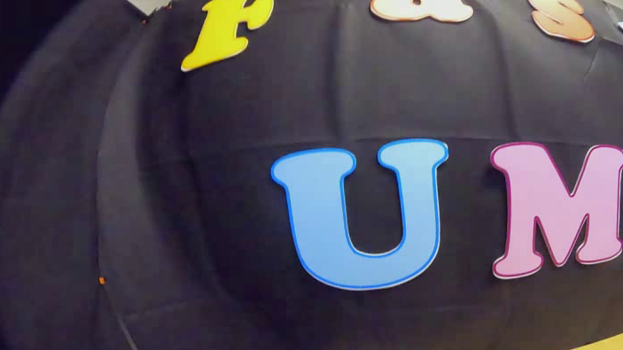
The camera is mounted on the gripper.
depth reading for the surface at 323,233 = 55.5 cm.
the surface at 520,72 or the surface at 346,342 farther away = The surface at 346,342.
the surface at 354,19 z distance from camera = 58.5 cm.
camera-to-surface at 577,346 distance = 36.4 cm.
